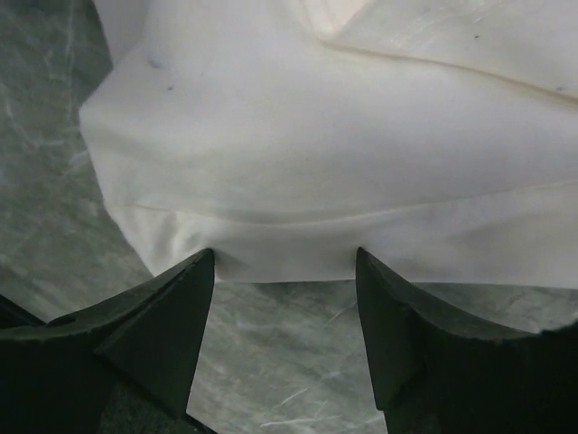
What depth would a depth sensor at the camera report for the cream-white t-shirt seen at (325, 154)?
The camera is separated from the cream-white t-shirt seen at (325, 154) by 12.5cm.

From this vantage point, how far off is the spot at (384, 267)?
The camera sees the spot at (384, 267) at a depth of 12.2cm.

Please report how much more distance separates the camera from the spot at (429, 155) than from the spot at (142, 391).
Relative to the spot at (142, 391), the spot at (429, 155) is further back by 3.5cm.

